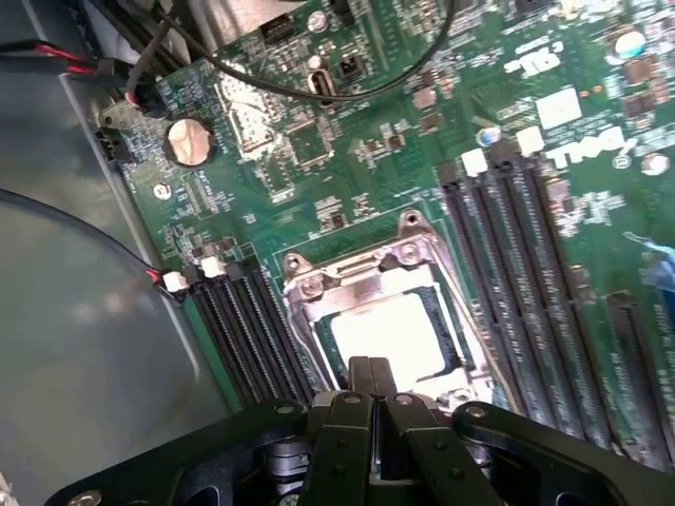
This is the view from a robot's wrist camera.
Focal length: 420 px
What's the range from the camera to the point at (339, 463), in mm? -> 79 millimetres
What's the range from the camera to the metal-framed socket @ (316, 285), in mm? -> 187 millimetres
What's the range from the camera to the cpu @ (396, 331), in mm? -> 183 millimetres
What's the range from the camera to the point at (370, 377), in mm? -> 133 millimetres
